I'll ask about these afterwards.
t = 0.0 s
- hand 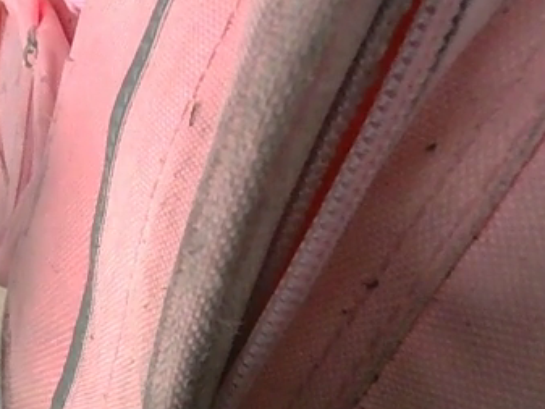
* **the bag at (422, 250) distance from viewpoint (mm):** 95
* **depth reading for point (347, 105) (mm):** 77
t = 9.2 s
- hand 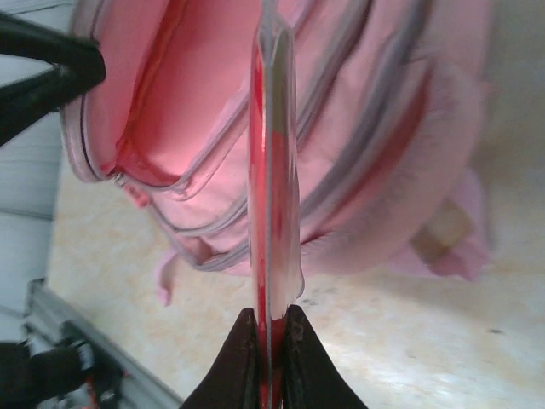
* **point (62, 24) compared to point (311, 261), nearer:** point (311, 261)
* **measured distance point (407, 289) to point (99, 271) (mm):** 456
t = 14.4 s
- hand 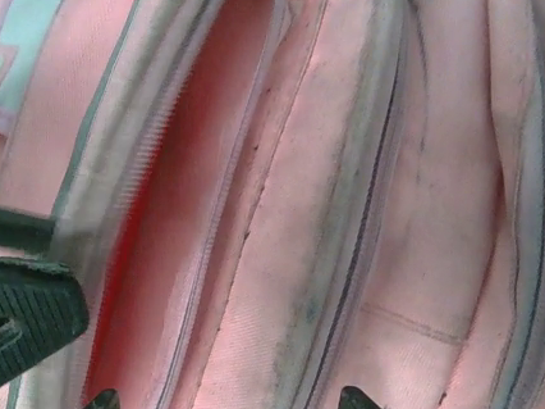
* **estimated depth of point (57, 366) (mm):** 133
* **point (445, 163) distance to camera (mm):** 165
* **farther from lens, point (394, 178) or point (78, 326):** point (394, 178)
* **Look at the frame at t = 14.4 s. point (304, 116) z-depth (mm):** 178
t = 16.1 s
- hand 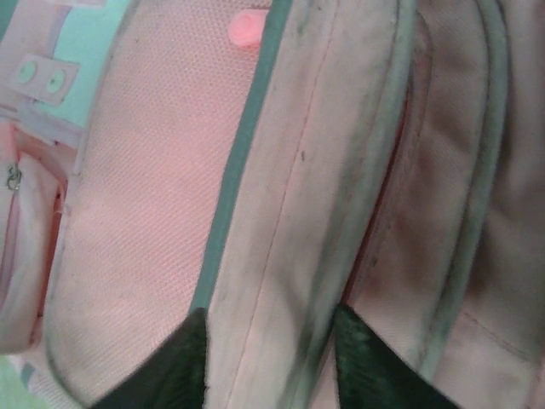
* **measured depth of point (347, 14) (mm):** 100
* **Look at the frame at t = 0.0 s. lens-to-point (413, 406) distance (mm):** 97
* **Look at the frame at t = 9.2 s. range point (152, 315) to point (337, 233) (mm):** 285
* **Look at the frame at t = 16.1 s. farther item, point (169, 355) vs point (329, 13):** point (329, 13)
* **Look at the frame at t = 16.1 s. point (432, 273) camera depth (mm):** 113
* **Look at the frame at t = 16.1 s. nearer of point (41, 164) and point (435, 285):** point (435, 285)
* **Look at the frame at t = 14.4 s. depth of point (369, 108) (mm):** 169
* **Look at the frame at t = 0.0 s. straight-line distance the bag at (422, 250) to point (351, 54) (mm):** 33
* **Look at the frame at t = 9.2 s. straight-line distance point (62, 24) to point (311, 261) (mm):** 741
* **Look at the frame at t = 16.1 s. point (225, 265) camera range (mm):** 113
